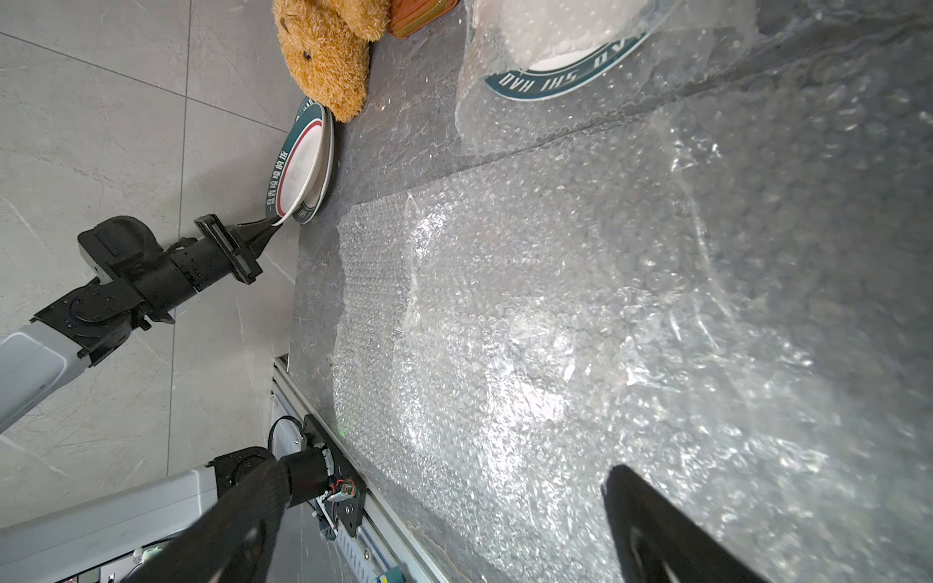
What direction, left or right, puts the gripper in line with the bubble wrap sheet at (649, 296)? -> right
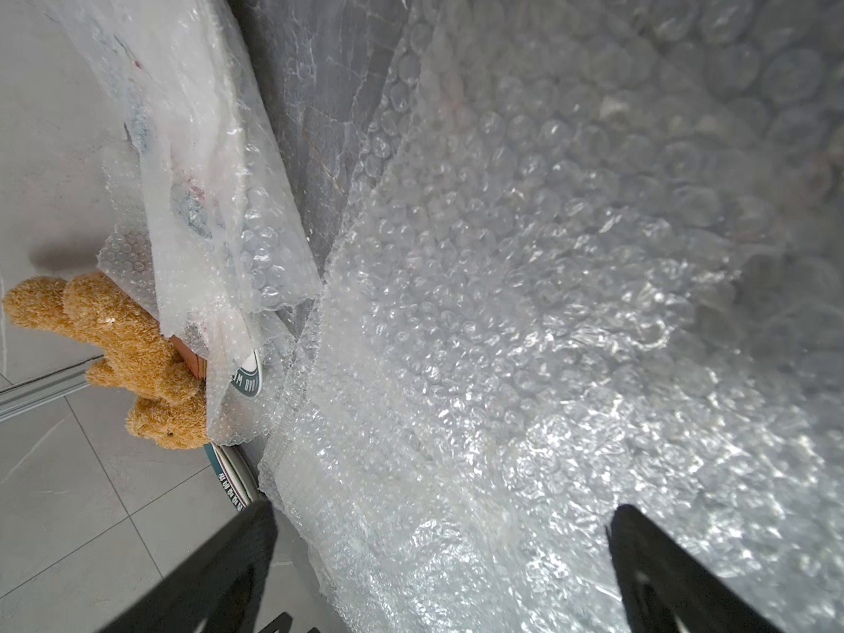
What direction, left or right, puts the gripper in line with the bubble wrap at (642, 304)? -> right
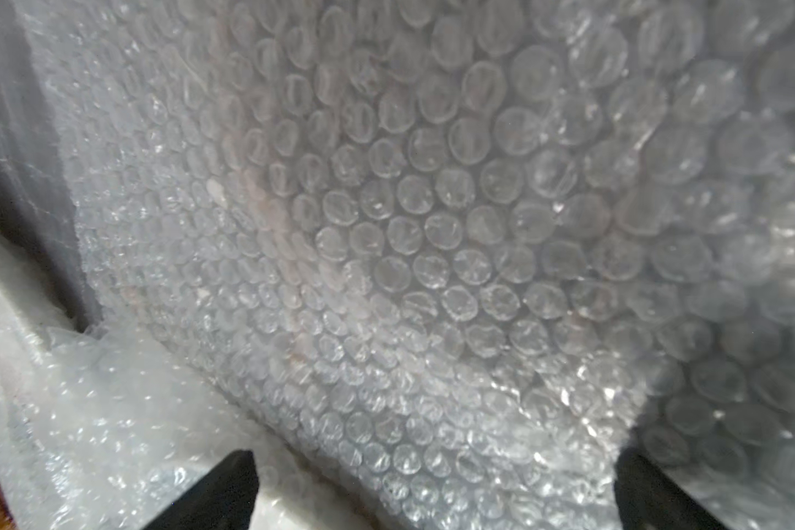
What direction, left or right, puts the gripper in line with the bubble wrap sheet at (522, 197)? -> right
